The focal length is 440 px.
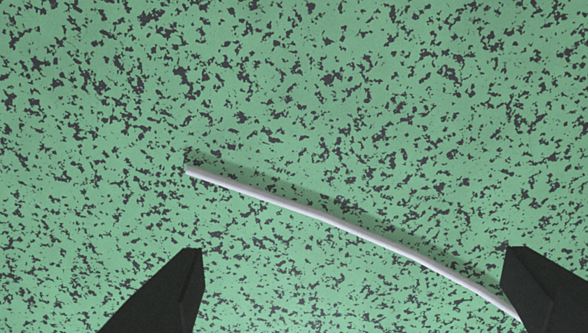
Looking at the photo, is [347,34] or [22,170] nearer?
[347,34]

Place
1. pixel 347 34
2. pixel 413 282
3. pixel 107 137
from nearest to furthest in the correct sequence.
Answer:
pixel 347 34, pixel 107 137, pixel 413 282

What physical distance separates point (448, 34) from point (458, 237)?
12.5 centimetres

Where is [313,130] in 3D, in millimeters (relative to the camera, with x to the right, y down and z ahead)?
(11, -20, 252)

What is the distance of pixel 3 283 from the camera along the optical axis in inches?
11.86

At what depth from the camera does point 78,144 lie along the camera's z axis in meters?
0.258

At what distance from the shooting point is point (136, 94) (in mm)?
245

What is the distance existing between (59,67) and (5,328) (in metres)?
0.204

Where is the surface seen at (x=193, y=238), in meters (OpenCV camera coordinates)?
(-0.064, 0.046, 0.283)

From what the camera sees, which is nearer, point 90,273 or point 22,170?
point 22,170

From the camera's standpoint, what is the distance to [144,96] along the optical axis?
0.805 feet

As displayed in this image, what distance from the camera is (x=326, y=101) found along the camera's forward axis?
24.4cm

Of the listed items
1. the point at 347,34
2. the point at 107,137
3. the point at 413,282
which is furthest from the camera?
the point at 413,282

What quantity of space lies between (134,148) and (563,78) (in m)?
0.240

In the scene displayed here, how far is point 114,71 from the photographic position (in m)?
0.240

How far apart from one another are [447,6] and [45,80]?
0.217 metres

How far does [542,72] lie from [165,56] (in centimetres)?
20.1

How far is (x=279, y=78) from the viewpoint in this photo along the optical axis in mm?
240

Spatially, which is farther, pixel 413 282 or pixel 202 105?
pixel 413 282

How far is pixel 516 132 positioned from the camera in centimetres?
24.9

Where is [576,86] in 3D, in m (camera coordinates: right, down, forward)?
(0.151, -0.043, 0.238)

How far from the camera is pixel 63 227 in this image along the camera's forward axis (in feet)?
0.924

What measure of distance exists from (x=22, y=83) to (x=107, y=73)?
0.160ft
